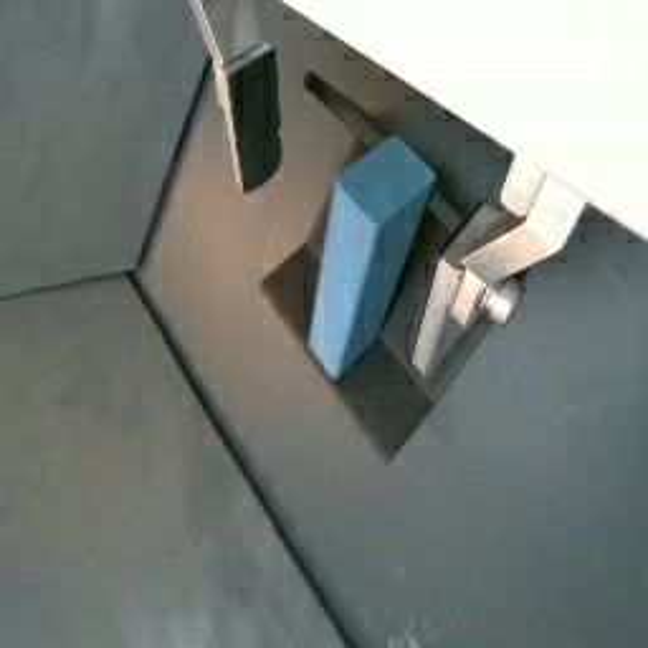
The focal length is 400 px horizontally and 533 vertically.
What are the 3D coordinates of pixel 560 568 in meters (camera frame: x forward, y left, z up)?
(0.216, -0.135, -0.102)

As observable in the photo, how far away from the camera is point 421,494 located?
10.07 inches

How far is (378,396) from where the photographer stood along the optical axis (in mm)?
239

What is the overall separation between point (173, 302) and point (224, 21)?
10.36 inches

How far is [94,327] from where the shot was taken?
372mm

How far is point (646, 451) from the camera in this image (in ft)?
0.63

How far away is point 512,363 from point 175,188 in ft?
0.96

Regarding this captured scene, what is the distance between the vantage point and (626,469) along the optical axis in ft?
0.65

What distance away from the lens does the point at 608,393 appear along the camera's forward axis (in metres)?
0.20

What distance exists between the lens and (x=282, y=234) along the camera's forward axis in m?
0.30

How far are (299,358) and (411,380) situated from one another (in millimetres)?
89

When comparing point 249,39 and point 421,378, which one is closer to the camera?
point 249,39

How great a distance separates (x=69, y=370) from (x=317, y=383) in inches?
9.26

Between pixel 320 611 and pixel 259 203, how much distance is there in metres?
0.23

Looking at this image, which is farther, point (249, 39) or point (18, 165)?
point (18, 165)

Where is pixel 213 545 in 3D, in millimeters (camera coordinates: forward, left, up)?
(307, 80, -130)

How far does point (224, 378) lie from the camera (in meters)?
0.34

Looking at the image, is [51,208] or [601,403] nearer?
[601,403]

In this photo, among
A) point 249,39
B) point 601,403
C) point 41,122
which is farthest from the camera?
point 41,122

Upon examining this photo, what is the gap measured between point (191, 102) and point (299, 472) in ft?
0.80

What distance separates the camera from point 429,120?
235mm

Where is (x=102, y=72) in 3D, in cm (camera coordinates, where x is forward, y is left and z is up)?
(31.2, 17.1, 15.1)

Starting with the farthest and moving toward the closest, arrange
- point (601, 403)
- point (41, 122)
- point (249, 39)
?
point (41, 122) → point (601, 403) → point (249, 39)
